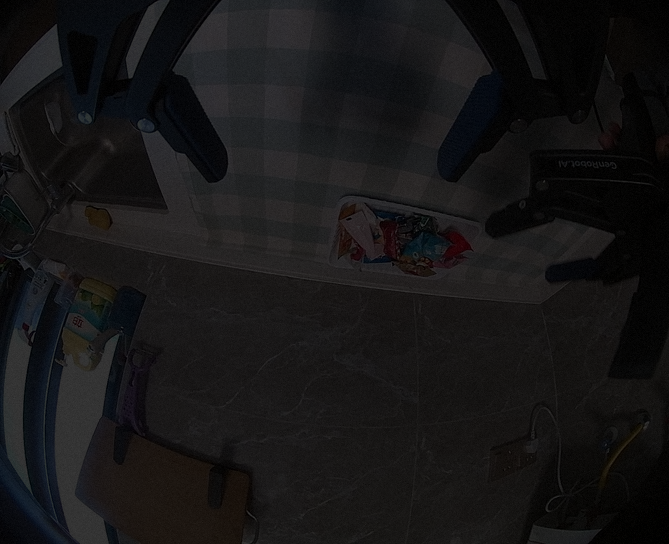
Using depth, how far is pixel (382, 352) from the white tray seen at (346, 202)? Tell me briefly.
I get 29.7 centimeters.

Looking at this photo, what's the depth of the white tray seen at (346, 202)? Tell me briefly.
The depth is 40.6 centimeters.

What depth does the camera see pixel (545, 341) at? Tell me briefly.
It's roughly 52.2 centimeters from the lens.

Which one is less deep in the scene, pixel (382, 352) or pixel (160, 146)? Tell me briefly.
Pixel (160, 146) is in front.

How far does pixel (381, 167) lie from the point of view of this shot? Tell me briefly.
About 37.1 centimeters from the camera.

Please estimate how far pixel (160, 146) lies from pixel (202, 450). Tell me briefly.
My estimate is 54.4 centimeters.

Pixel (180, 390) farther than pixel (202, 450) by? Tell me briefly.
Approximately 5.5 centimeters.

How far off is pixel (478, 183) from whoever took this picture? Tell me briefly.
It's 36.7 centimeters away.

